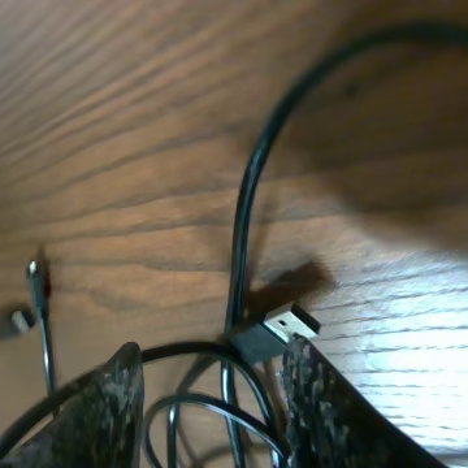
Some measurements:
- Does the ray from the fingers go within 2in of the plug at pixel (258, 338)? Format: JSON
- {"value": true}
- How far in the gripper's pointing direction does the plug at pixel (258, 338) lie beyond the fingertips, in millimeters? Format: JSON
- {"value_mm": 36}
